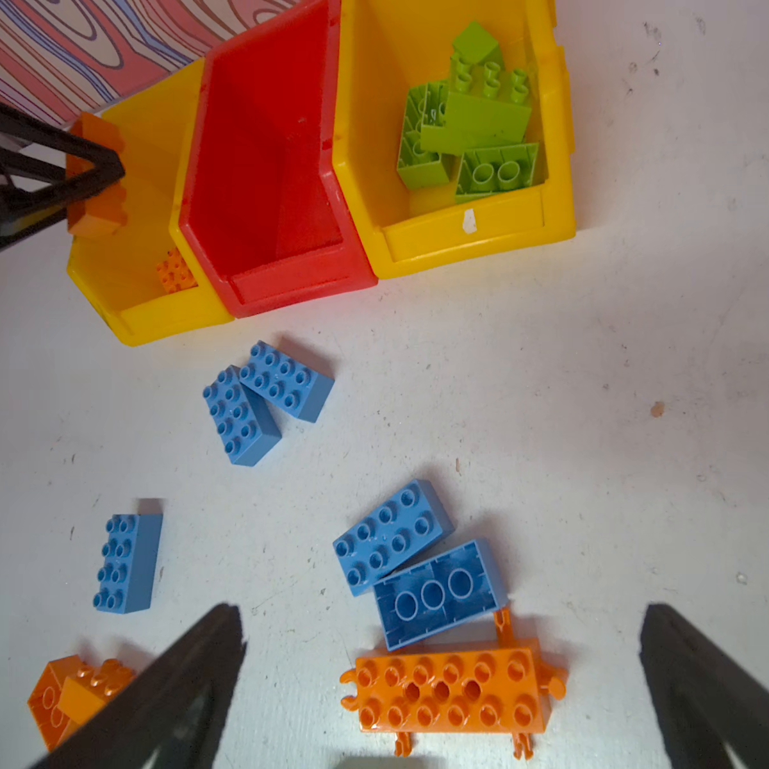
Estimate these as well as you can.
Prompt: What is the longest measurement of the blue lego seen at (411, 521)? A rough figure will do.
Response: 67 mm

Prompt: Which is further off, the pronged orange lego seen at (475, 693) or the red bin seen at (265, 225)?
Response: the red bin

